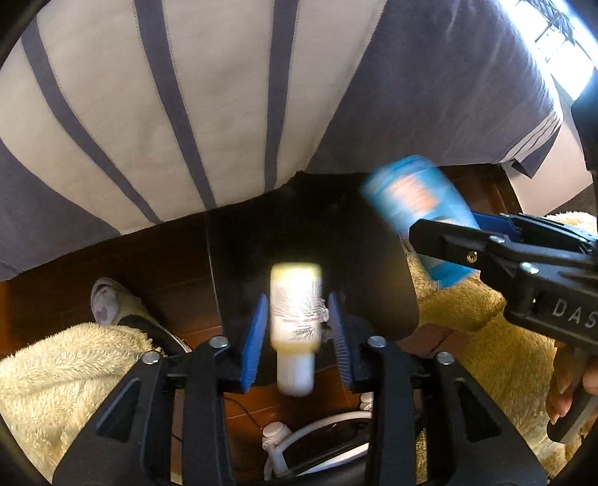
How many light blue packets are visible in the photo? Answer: One light blue packet
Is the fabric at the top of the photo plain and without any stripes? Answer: No, the fabric at the top of the photo has stripes.
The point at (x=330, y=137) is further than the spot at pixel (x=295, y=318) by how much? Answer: by 4.9 cm
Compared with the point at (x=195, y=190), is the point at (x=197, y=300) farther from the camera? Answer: Yes.
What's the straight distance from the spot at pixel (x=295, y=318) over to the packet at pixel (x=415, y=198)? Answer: ~9.7 cm
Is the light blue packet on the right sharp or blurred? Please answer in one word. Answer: Blurred
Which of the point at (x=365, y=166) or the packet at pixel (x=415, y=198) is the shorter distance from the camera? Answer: The packet at pixel (x=415, y=198), I think.
